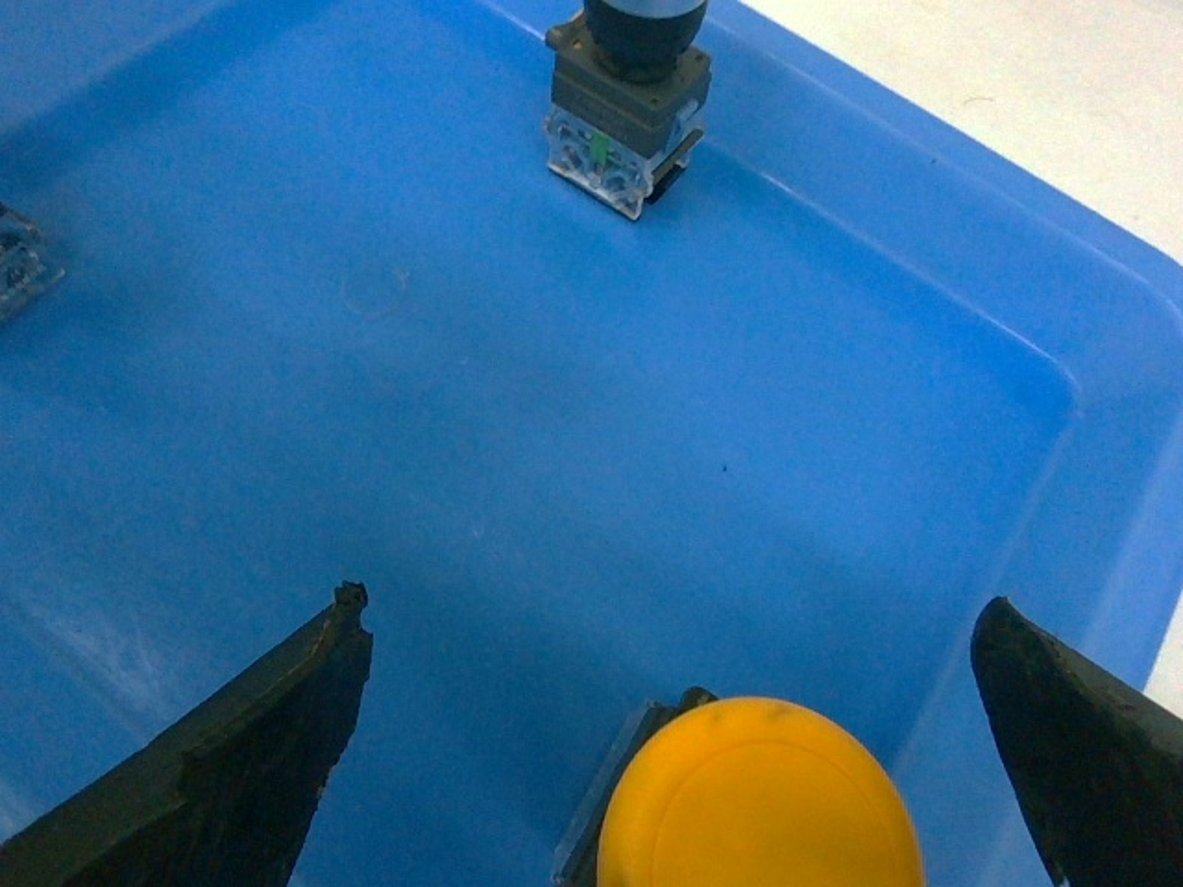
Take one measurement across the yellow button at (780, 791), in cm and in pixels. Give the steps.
Physical size ≈ 3.3 cm
Edge pixels: (614, 791), (897, 791)
Size in the image = 897 - 614 = 283 px
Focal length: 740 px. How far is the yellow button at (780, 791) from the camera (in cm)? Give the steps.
Distance = focal length · physical size / size in the image = 740 · 3.3 / 283 = 8.6 cm
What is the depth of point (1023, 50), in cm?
27.1
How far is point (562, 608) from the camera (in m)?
0.166
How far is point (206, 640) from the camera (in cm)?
15.6
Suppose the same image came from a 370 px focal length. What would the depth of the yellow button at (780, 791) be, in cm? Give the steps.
Distance = focal length · physical size / size in the image = 370 · 3.3 / 283 = 4.3 cm
